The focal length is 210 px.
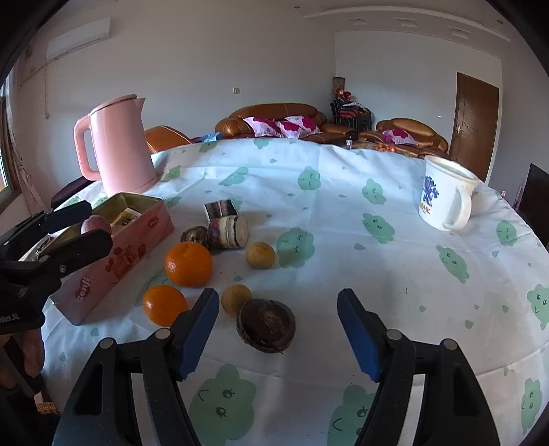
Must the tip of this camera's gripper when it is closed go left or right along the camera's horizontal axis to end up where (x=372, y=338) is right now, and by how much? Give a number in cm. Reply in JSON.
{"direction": "right", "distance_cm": 3.6}

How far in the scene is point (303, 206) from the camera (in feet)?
1.019

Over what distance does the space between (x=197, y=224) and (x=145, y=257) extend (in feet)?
0.286

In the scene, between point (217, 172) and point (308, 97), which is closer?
point (217, 172)

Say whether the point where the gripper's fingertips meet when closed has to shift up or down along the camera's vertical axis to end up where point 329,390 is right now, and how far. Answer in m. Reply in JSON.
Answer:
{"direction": "down", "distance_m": 0.068}

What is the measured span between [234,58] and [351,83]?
2580 millimetres

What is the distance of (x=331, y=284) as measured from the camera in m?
0.190

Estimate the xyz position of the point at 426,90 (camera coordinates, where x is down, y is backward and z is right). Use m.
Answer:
(-2.624, -2.361, 2.682)

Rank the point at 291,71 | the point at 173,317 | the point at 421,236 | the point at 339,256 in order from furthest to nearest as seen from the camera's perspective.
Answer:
the point at 291,71 → the point at 421,236 → the point at 339,256 → the point at 173,317

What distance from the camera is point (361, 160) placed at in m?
0.366

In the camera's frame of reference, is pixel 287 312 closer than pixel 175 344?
No

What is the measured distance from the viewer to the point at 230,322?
0.160 metres

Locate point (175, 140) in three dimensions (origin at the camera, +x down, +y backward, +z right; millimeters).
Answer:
(-646, -1196, -684)

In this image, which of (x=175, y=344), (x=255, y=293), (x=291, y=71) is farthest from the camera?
(x=291, y=71)

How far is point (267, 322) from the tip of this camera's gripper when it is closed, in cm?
2.3

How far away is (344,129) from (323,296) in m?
3.552

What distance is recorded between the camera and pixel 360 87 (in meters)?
3.266

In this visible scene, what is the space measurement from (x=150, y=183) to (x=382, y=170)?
497mm

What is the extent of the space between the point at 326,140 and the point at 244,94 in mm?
1369

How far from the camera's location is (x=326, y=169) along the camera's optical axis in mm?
382

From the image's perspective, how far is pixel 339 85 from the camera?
11.488ft

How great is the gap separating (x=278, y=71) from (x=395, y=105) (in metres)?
2.245

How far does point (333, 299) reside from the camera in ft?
0.575

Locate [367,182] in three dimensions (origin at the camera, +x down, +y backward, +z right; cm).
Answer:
(-9.9, -35.6, 16.7)

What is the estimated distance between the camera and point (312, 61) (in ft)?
9.596

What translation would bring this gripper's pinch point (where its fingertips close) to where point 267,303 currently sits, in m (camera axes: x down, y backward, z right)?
(0.012, -0.018, -0.008)

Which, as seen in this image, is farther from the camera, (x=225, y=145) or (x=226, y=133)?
(x=226, y=133)
